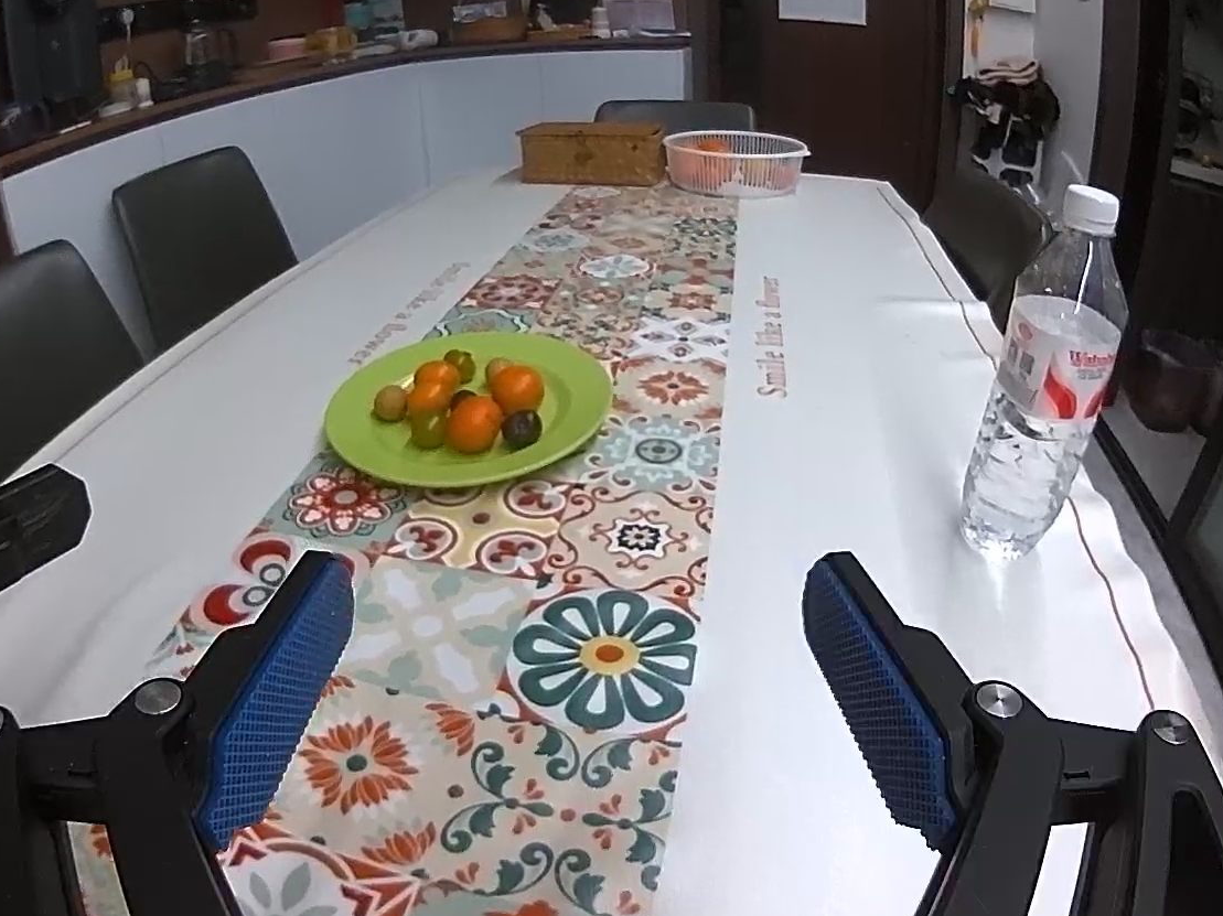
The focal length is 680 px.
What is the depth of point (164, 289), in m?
1.059
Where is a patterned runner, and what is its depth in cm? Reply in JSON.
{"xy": [448, 870], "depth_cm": 21.7}
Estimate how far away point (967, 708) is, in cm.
7.1
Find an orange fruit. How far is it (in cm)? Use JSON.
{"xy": [472, 427], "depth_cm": 45.6}
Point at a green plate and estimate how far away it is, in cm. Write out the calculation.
Position in the image: (577, 387)
Edges: (325, 426), (611, 393)
Size in the image = sqrt((611 - 325)^2 + (426 - 393)^2) = 288 px
Real size: about 21.7 cm
Depth = focal length * real size / size in the image = 680 * 21.7 / 288 = 51.2 cm
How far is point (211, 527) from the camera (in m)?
0.410
